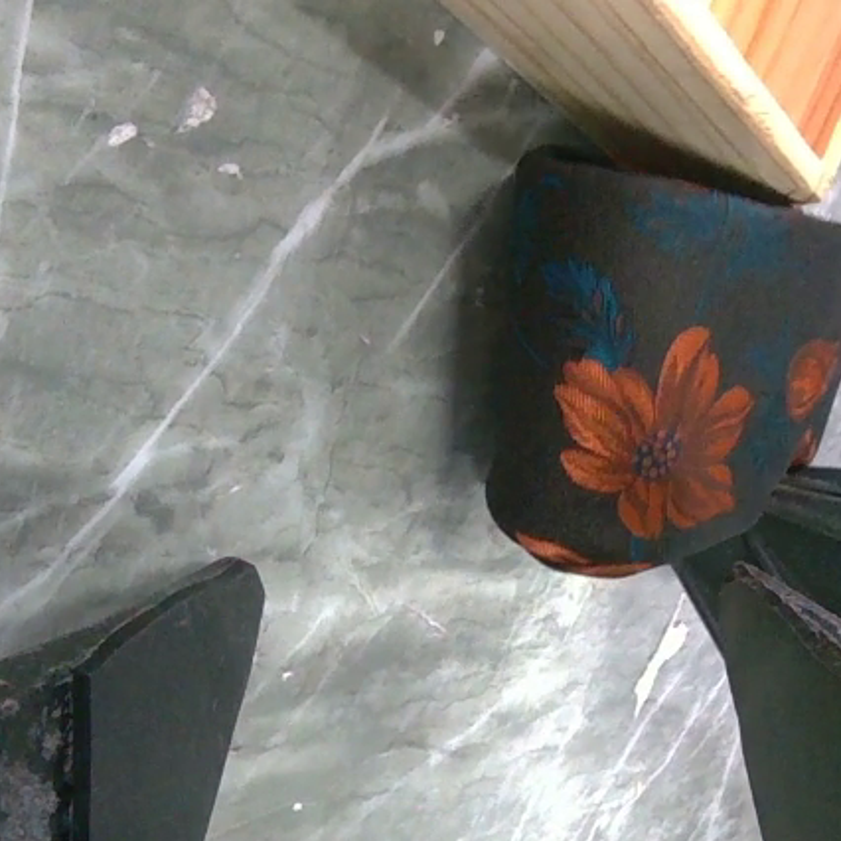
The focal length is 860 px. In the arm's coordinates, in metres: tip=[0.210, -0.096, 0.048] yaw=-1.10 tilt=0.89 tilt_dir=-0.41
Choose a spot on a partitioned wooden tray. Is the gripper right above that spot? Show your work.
Partitioned wooden tray: pixel (721, 83)
Spot straight below the gripper: (350, 508)
Error right in the image ≈ 0.046 m
Error up in the image ≈ 0.081 m
Image right, in the arm's axes = (cos(yaw), sin(yaw)) = (cos(-1.10), sin(-1.10)) = (0.454, -0.891)
Image up, in the arm's axes = (-sin(yaw), cos(yaw)) = (0.891, 0.454)
Move = error right * image right + error up * image up = 0.046 * (0.454, -0.891) + 0.081 * (0.891, 0.454) = (0.093, -0.004) m
Target = tip + move = (0.210, -0.096) + (0.093, -0.004) = (0.303, -0.100) m
Length of the move = sqrt(0.093^2 + (-0.004)^2) = 0.093 m
Lined up (within 0.02 m)? 0.093 >= 0.02, so no
